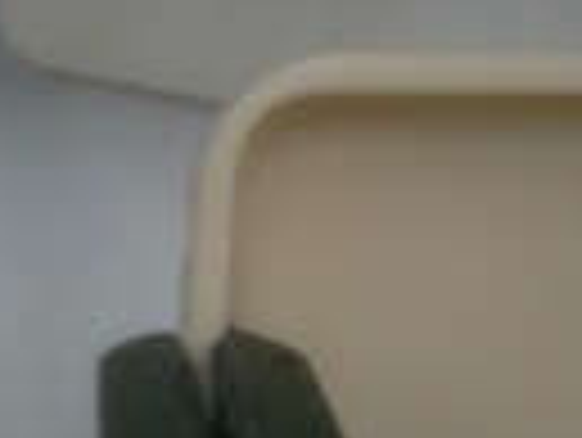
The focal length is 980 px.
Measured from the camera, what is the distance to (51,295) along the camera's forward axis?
0.778ft

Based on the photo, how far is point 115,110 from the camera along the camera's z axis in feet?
0.933

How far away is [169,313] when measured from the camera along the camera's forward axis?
251mm

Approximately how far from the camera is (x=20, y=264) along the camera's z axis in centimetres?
23.9

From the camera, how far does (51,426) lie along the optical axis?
0.708 feet

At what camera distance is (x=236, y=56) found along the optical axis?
282 mm

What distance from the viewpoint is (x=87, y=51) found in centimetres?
27.4

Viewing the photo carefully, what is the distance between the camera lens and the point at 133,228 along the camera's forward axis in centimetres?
26.2
